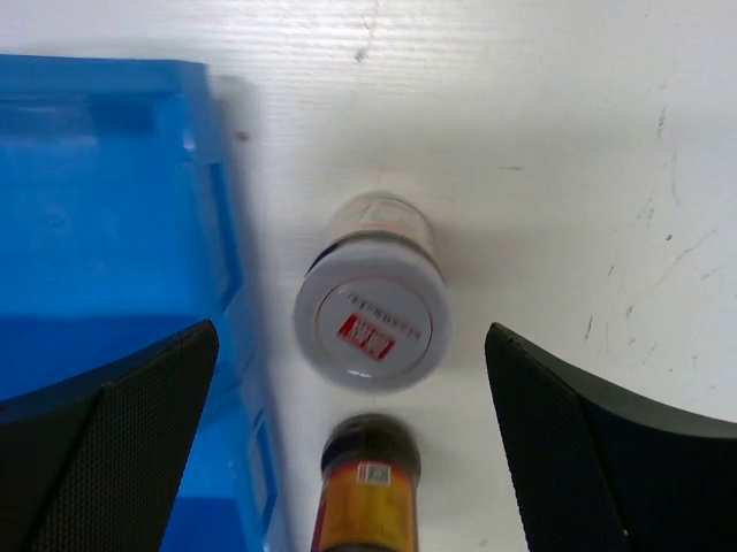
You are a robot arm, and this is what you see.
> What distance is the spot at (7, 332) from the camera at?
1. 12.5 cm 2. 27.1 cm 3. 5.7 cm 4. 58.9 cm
2
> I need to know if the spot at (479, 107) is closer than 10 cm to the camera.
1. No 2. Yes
1
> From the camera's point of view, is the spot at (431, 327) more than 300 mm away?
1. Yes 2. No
2
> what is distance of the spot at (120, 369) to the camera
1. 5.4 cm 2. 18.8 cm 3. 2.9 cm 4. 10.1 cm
4
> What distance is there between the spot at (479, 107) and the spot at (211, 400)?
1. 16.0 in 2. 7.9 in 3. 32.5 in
2
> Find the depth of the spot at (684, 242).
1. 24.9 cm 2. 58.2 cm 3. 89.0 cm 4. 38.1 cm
1
